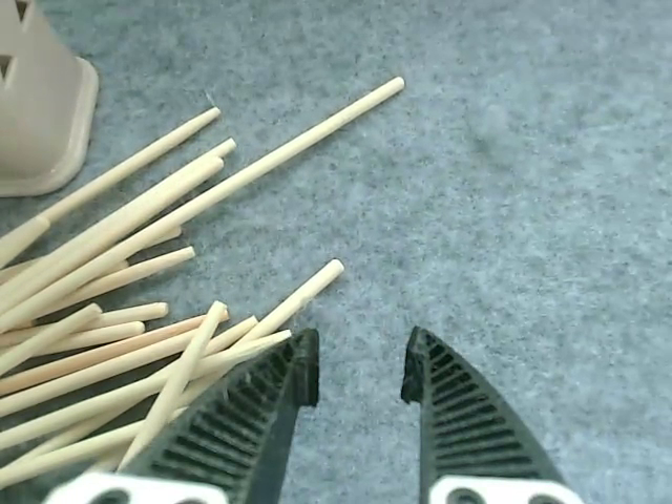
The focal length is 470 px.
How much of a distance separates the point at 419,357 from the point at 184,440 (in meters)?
0.056

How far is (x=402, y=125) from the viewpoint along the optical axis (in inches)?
7.80

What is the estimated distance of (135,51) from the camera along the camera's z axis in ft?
0.725

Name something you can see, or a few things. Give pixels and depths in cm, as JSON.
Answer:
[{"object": "basket", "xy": [37, 117], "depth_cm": 16.9}]

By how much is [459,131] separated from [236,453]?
15.5 cm

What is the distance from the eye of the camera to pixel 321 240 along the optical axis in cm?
17.8

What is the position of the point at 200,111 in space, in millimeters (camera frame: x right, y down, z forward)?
(-64, -61, 205)

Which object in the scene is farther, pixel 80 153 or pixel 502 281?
pixel 80 153

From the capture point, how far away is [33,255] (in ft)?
0.591

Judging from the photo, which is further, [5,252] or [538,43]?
[538,43]

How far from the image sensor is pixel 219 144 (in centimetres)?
19.8

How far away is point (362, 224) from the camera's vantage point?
180 millimetres

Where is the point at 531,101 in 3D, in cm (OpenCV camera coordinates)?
(7.7, -6.4, 20.0)

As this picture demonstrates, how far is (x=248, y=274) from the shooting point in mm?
174

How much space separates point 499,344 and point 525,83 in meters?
0.115

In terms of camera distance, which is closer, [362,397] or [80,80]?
[362,397]

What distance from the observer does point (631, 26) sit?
8.46 inches

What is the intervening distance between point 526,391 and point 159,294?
0.431ft
